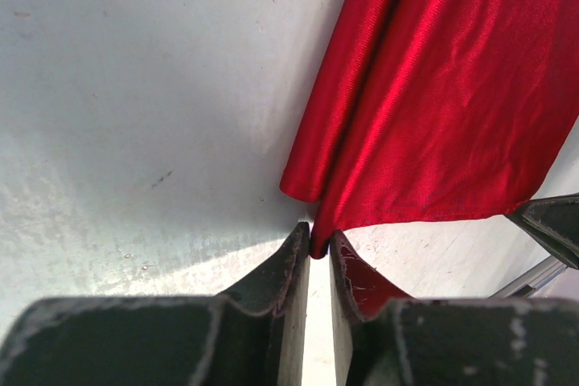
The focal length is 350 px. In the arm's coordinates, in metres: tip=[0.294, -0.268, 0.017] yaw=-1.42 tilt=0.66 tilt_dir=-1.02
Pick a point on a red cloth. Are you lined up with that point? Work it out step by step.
Red cloth: at (457, 80)
Going straight down, the gripper lands at: (308, 225)
Error right in the picture: about 0.084 m
Error up in the picture: about 0.049 m
Picture right, in the arm's axes = (cos(yaw), sin(yaw)) = (cos(-1.42), sin(-1.42)) = (0.150, -0.989)
Picture up, in the arm's axes = (-sin(yaw), cos(yaw)) = (0.989, 0.150)
Move = error right * picture right + error up * picture up = 0.084 * (0.150, -0.989) + 0.049 * (0.989, 0.150) = (0.061, -0.076) m
New position = tip + move = (0.294, -0.268) + (0.061, -0.076) = (0.355, -0.344) m
Length of the move = sqrt(0.061^2 + (-0.076)^2) = 0.097 m
Lined up (within 0.02 m)? 0.097 >= 0.02, so no
